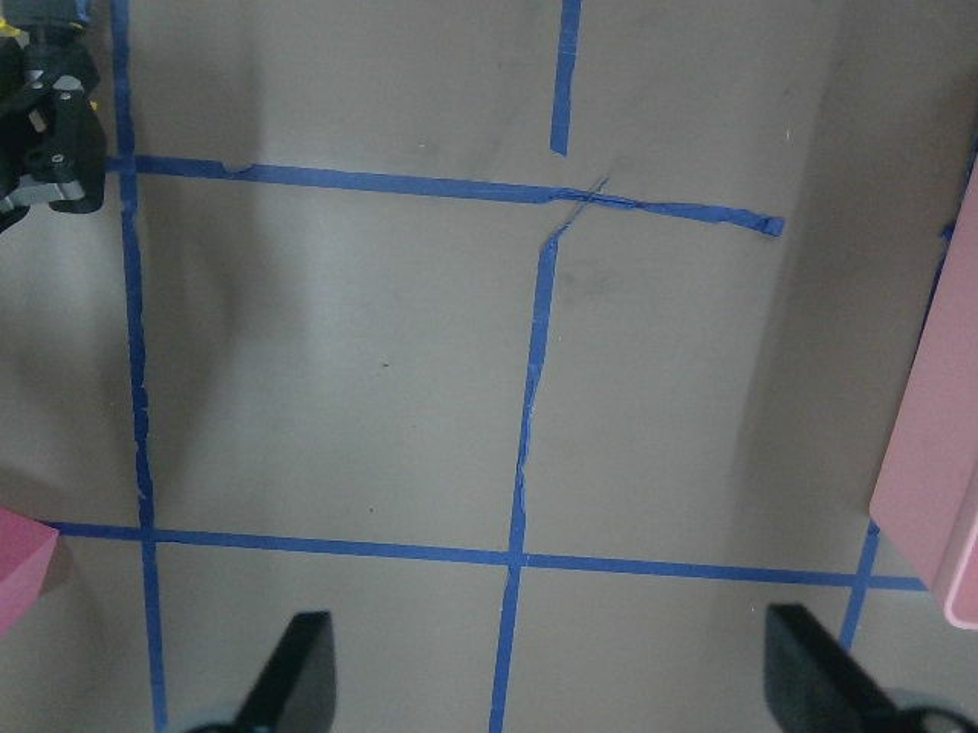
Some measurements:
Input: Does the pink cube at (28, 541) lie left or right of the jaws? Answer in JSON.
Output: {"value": "left"}
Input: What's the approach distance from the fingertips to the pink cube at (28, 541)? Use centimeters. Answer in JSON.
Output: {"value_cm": 27.1}
